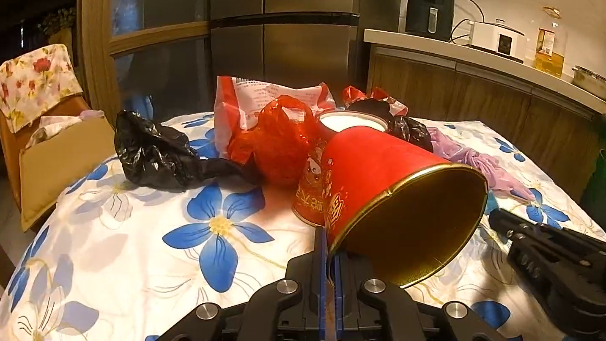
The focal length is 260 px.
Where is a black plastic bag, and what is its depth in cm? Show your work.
Position in the image: (405, 128)
Endpoints: (358, 100), (431, 142)
Apparent size = √((431 − 358)² + (142 − 100)²) = 84 px
Actual size ≈ 7.4 cm
Depth = focal length × actual size ÷ apparent size = 260 × 7.4 ÷ 84 = 22.9 cm
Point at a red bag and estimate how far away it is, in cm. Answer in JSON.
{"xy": [281, 140], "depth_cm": 19.4}
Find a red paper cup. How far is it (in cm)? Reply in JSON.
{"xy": [398, 205], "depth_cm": 14.7}
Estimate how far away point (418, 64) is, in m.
0.84
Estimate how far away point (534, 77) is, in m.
0.64
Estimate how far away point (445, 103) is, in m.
0.86
